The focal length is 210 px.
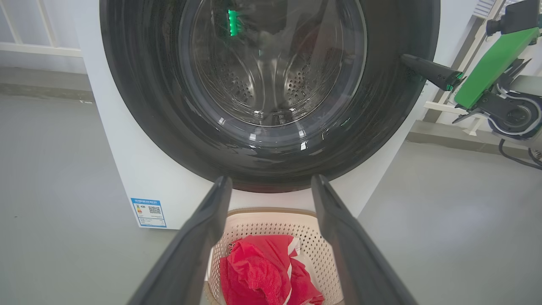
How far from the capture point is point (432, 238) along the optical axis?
66.1 centimetres

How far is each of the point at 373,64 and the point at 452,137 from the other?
1.488 meters

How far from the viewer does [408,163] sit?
3.544ft

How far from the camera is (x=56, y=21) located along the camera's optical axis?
89.0 cm

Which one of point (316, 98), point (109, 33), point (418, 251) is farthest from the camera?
point (418, 251)

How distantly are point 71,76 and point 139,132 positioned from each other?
121.7 cm

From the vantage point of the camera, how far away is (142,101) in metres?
0.309

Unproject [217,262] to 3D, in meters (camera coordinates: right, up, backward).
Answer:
(-0.108, -0.226, -0.402)

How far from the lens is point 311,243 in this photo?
1.700 feet

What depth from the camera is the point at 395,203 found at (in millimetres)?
791

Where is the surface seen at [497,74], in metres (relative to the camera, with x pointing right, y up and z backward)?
(0.222, 0.073, -0.187)

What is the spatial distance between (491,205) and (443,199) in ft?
0.801

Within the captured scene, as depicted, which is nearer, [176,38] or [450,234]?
[176,38]

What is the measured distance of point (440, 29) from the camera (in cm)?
29.9

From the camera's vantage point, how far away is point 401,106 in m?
0.325

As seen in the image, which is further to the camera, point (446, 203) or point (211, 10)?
point (446, 203)

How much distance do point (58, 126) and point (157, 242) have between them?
831mm

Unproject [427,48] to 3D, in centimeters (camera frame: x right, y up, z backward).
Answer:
(21.6, 13.9, -27.3)

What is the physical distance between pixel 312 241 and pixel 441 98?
1.383 m

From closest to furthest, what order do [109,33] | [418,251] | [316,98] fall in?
1. [109,33]
2. [316,98]
3. [418,251]

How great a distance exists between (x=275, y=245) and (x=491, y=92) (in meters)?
0.417

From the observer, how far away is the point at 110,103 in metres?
0.335

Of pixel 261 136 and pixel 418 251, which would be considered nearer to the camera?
pixel 261 136
